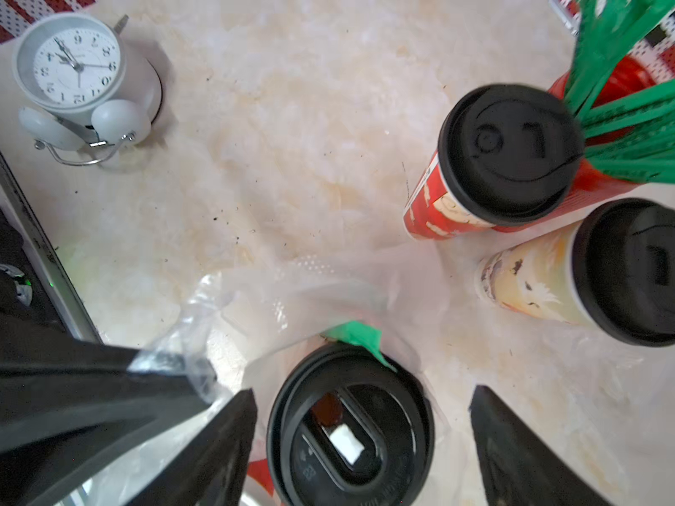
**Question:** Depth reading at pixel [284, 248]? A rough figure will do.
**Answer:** about 335 mm

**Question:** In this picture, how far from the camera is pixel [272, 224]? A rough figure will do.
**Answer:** about 338 mm

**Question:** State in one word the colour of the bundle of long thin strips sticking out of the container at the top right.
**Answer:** Green

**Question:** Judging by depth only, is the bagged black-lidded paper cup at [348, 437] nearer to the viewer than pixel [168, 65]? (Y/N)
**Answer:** Y

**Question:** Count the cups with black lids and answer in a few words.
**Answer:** Three cups

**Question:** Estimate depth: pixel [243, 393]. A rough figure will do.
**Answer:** about 93 mm

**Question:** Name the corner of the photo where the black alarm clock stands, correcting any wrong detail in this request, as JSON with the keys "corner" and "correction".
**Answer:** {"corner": "top left", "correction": "The alarm clock is white, not black."}

